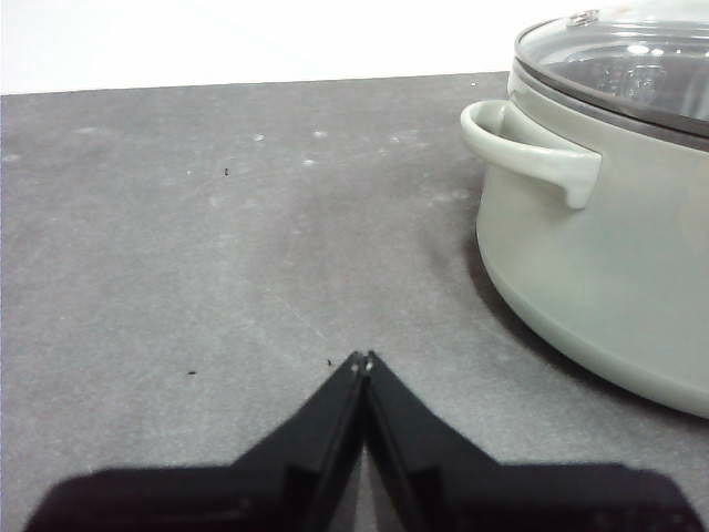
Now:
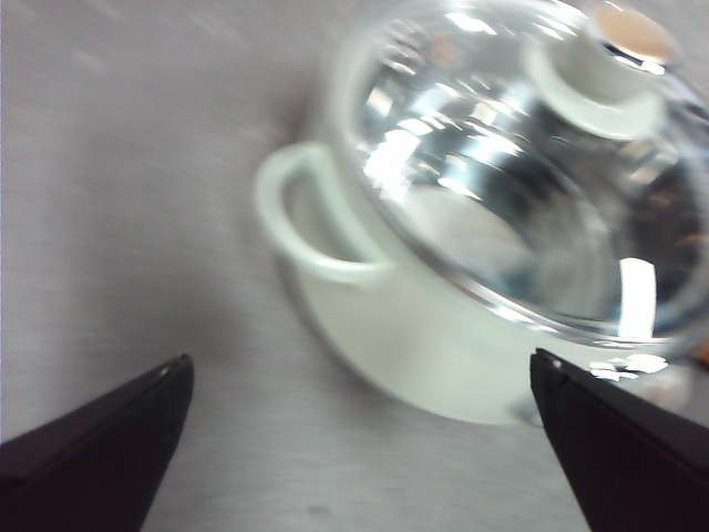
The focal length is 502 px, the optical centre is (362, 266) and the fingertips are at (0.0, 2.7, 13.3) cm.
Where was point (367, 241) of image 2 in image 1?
[571, 146]
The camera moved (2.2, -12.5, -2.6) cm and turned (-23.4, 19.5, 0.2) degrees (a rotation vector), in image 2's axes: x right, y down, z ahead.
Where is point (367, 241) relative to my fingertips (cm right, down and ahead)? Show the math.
Same point in image 1: (571, 146)
Lens distortion: small
Without the rotation = (571, 146) rotated by (23.4, -19.5, -0.2) degrees = (408, -88)
Shift in y = -88 − 241 = -329 px
Pixels from centre = -88 − 266 = -354 px
Depth = (focal length × move down − pixels from centre × move ahead) ÷ shift = (502 × (-12.5) − (-354) × (-2.6)) ÷ (-329) = (-6275 − 920.4) ÷ (-329) = -7195.4 ÷ (-329) = 21.9 cm
Right of the camera = (x − centre x) × depth ÷ focal length = (367 − 362) × 21.9 ÷ 502 = 0.2 cm
Down from the camera = (y − centre y) × depth ÷ focal length = (241 − 266) × 21.9 ÷ 502 = -1.1 cm
Offset = (right, down, depth) − fingertips = (0.2, -1.1, 21.9) − (0.0, 2.7, 13.3) = (0.2, -3.8, 8.6) cm
Is that point where the fingertips would close? no
